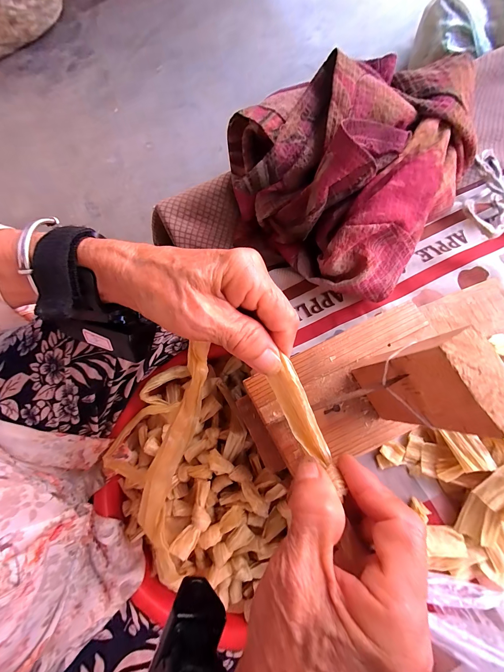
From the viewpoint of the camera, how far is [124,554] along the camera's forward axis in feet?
1.022

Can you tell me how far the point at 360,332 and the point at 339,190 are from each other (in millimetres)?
111

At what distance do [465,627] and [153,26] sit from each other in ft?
4.639

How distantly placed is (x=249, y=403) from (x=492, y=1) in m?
1.033

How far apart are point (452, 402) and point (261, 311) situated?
3.89 inches

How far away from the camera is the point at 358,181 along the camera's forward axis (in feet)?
0.692

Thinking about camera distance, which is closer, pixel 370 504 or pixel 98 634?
pixel 370 504

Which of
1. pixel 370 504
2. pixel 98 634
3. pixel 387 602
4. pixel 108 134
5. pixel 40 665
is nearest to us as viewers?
pixel 387 602

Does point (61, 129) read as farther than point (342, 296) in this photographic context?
Yes

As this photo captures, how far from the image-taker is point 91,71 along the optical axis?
83.8cm

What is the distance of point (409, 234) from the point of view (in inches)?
8.90

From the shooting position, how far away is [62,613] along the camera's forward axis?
268 mm

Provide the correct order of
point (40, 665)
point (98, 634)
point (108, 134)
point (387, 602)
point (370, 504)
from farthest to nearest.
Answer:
point (108, 134)
point (98, 634)
point (40, 665)
point (370, 504)
point (387, 602)

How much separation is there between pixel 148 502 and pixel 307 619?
7.98 inches

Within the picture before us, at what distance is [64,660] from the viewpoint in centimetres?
24.9

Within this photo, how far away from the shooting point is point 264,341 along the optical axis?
15.9cm

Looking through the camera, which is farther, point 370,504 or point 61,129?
point 61,129

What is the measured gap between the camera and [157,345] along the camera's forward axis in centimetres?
27.7

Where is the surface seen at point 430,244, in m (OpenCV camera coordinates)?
(0.182, -0.094, 0.284)

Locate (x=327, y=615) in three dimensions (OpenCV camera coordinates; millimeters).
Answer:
(31, 113, 113)

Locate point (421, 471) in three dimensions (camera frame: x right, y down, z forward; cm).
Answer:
(14.1, 11.3, 23.2)

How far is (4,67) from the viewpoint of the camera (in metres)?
0.875

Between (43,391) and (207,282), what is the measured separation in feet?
0.708
